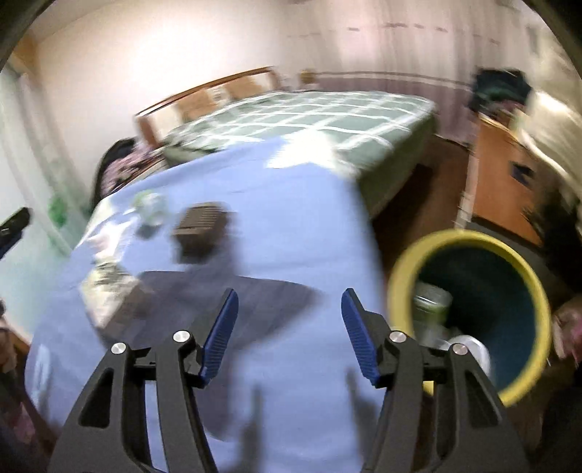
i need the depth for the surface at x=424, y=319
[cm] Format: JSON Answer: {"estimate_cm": 24.1}
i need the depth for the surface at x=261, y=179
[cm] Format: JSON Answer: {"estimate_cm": 34.6}
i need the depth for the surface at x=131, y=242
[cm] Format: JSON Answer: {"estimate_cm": 31.2}
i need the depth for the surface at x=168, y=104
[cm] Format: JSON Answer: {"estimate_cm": 185.8}
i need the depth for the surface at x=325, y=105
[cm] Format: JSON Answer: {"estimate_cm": 155.2}
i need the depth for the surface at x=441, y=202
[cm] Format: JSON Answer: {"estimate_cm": 138.6}
